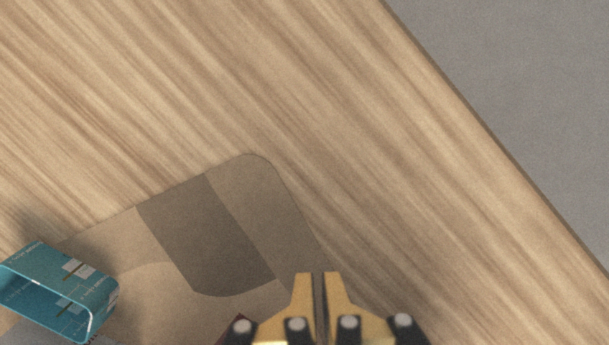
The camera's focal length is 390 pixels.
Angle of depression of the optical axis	64°
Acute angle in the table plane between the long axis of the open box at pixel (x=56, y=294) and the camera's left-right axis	24°
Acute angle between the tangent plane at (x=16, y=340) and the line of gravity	0°
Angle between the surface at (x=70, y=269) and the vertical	0°
